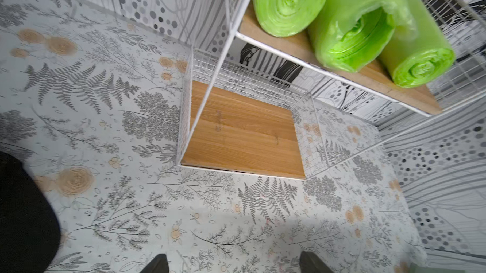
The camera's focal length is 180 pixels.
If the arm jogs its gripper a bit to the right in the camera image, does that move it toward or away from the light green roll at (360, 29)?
toward
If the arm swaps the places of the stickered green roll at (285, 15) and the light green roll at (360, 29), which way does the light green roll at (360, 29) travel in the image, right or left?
left
